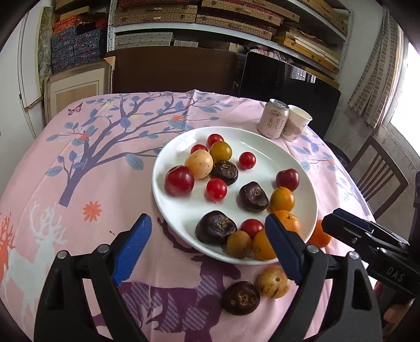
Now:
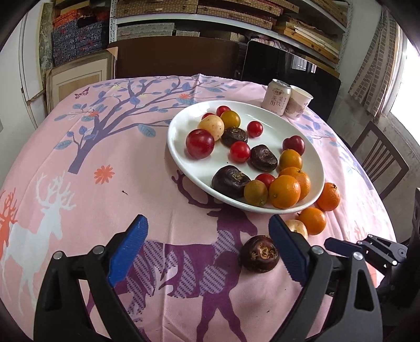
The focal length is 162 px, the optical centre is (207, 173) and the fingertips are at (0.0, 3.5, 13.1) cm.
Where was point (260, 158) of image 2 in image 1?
[249, 200]
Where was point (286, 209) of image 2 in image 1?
[269, 260]
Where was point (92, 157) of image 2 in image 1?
[81, 190]
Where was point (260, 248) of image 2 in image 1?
[240, 295]
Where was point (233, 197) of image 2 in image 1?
[215, 249]
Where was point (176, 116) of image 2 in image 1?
[164, 148]
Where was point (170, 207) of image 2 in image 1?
[155, 251]
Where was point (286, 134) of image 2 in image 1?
[281, 163]
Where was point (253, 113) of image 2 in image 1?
[247, 140]
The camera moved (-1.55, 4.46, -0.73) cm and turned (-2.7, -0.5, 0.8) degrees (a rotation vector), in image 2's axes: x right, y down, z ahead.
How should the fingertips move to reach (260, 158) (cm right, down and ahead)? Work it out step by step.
Same point in image 1: (249, 200)
Lens distortion: small
Corrected for the turn = (249, 200) rotated by (2.7, 0.5, -0.8) degrees = (251, 192)
Parallax in y = 192 - 158 = 34 px
Pixels from centre = 192 - 173 = 19 px
Depth = (focal length × move down - pixels from centre × move ahead) / parallax = (162 × 4.46 - 19 × (-0.73)) / 34 = (722.52 - (-13.87)) / 34 = 736.39 / 34 = 21.7 cm
Right of the camera ≈ 7.3 cm
Down from the camera ≈ -2.0 cm
Offset = (right, down, depth) - fingertips = (7.3, -2.0, 21.7) - (0.0, 3.5, 13.1) = (7.3, -5.5, 8.6) cm
Between the fingers? no
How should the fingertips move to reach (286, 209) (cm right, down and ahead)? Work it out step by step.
Same point in image 1: (269, 260)
Lens distortion: too large to triangulate
Estimated depth ≈ 15.2 cm
Right of the camera ≈ 8.2 cm
Down from the camera ≈ 3.8 cm
Offset = (right, down, depth) - fingertips = (8.2, 3.8, 15.2) - (0.0, 3.5, 13.1) = (8.2, 0.3, 2.1) cm
Between the fingers? no
